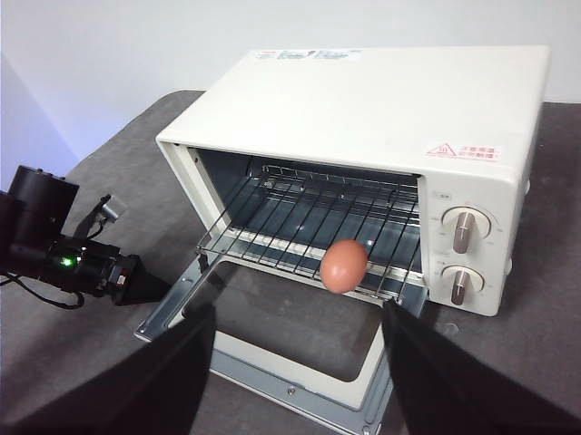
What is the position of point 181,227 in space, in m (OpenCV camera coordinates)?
(-0.186, 0.019, 0.653)

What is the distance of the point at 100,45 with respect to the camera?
1.014 meters

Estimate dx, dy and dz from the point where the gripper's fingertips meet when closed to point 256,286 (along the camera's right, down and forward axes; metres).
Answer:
(-0.055, 0.063, 0.413)

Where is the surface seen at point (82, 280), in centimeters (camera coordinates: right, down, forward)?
(-24.1, 7.2, 46.0)

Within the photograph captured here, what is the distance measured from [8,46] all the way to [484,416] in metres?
1.501

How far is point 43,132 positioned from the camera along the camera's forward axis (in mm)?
1434

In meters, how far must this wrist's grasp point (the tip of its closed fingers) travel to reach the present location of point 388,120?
0.281

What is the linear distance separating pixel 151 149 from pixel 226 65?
24.6cm

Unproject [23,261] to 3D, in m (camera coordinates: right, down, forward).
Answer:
(-0.287, 0.047, 0.430)

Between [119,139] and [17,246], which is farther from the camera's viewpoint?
[119,139]

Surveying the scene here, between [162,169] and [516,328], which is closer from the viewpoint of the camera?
[516,328]

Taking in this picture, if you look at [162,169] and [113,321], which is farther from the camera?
[162,169]

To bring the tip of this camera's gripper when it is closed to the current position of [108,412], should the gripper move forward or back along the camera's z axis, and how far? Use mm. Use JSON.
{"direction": "back", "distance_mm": 55}

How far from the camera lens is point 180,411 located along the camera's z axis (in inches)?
3.72

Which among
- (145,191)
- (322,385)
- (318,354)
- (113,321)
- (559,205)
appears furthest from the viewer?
(145,191)

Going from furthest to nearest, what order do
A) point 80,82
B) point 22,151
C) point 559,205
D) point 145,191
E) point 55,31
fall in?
point 22,151 → point 80,82 → point 55,31 → point 145,191 → point 559,205

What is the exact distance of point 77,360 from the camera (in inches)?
20.16

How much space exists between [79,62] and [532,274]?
3.801ft

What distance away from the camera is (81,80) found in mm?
1151

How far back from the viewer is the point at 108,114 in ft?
3.996

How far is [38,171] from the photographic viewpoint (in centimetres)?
43.3

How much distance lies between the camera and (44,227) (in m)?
0.438

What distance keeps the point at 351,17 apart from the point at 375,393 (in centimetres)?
59.1

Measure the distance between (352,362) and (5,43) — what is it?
1329mm

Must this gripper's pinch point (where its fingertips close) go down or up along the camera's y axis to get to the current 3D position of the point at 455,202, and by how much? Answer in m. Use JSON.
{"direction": "up", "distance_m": 0.040}

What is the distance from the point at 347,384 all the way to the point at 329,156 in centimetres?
22.8

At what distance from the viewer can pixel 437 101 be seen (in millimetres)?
371
